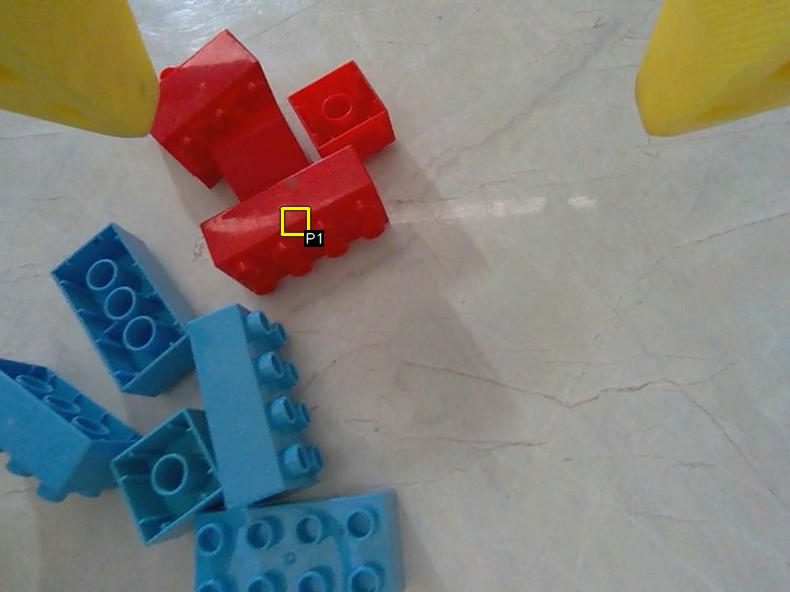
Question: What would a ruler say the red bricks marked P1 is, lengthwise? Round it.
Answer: Roughly 0.06 metres.

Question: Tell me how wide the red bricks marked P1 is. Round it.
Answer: Roughly 0.03 metres.

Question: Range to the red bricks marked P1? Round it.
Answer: Roughly 0.17 metres.

